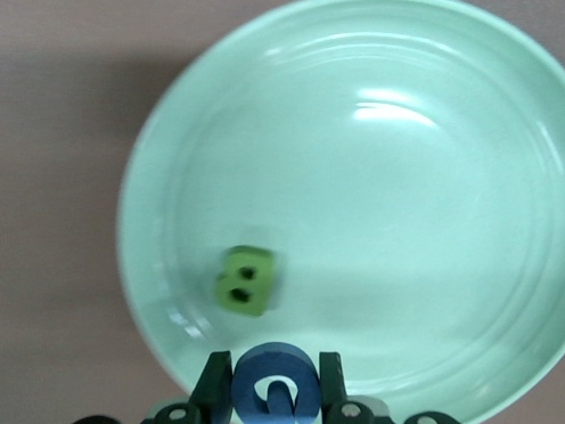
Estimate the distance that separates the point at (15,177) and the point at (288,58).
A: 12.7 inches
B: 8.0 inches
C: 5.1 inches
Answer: C
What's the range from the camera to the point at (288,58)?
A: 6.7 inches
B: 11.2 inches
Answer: A
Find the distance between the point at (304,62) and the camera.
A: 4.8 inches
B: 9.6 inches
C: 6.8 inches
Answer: C
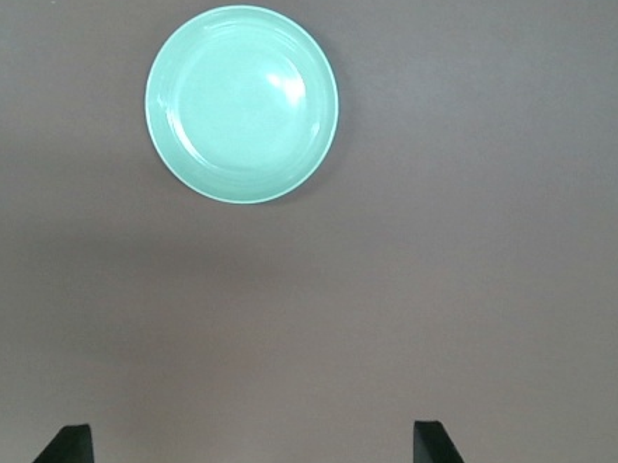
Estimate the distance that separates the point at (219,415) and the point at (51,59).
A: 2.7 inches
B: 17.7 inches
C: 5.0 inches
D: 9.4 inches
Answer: B
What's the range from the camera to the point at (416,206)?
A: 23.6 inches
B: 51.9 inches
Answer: A
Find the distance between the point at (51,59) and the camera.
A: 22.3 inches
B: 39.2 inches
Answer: A
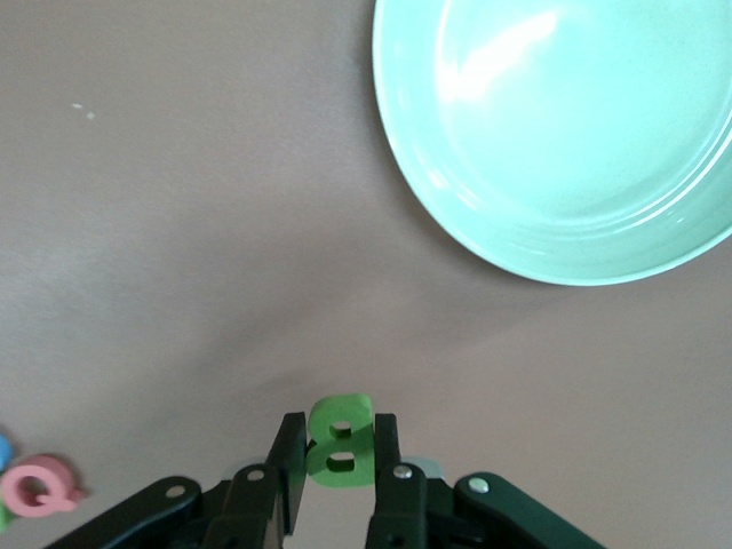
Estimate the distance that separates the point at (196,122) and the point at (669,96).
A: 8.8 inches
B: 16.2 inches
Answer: A
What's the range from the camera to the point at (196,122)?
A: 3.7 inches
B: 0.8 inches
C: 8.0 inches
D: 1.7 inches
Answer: C
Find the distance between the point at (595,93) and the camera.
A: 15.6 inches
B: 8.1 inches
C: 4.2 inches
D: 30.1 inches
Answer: B
